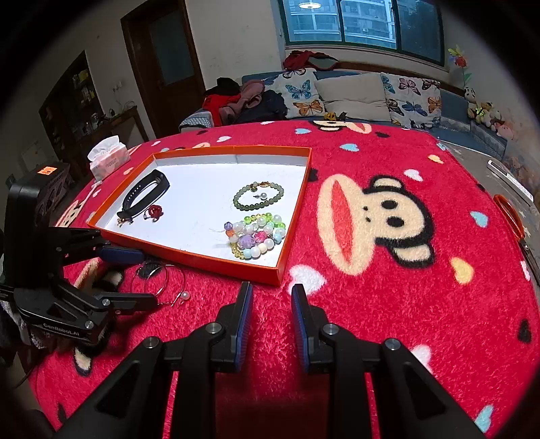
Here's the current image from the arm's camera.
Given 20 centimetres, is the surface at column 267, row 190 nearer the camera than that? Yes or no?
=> No.
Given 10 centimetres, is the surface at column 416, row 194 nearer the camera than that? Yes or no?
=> No.
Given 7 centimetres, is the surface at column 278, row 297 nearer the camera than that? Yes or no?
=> No.
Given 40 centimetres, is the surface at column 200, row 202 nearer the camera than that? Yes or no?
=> Yes.
